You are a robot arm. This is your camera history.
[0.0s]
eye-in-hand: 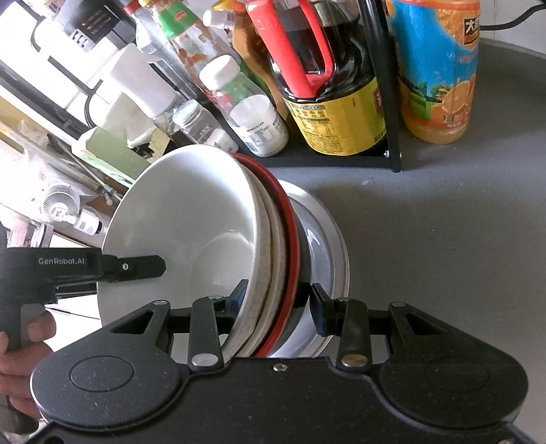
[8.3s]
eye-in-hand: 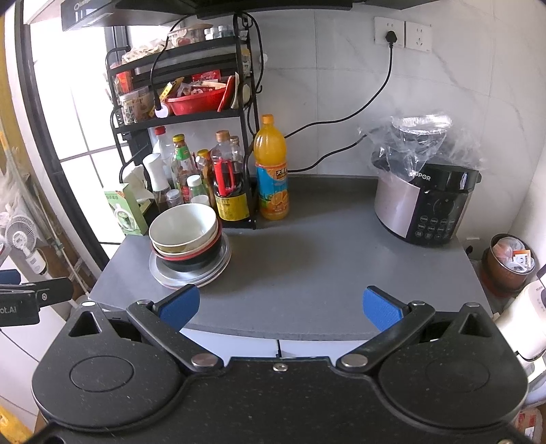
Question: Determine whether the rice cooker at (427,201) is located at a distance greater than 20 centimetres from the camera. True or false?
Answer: true

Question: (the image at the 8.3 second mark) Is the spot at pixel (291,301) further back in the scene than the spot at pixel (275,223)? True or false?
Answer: false

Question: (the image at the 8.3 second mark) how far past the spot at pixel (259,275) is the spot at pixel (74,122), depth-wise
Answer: I'd say 12.9 centimetres.

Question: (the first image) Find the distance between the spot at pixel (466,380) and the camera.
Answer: Somewhere near 3.9 centimetres.

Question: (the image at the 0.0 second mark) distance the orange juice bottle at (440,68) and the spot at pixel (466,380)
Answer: Estimated: 19.9 centimetres.

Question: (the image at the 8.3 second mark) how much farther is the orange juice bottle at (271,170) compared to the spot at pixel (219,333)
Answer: The gap is 9.8 centimetres.

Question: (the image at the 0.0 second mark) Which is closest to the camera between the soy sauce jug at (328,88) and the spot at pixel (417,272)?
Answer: That's the soy sauce jug at (328,88).

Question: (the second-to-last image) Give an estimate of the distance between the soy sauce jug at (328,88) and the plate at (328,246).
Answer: Approximately 12.9 centimetres.

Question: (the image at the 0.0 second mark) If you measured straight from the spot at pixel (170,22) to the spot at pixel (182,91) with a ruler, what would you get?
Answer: About 12.0 centimetres apart.

